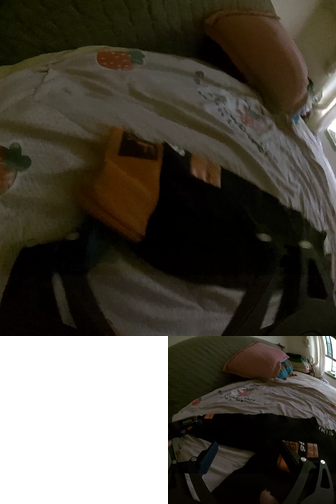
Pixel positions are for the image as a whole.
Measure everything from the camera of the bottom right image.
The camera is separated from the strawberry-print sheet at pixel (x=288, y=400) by 35.8 centimeters.
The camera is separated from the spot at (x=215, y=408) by 33.3 centimeters.
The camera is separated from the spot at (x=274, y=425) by 24.6 centimeters.
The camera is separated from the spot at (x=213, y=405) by 35.5 centimeters.
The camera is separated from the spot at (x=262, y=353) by 47.6 centimeters.
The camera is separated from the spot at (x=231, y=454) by 18.2 centimeters.
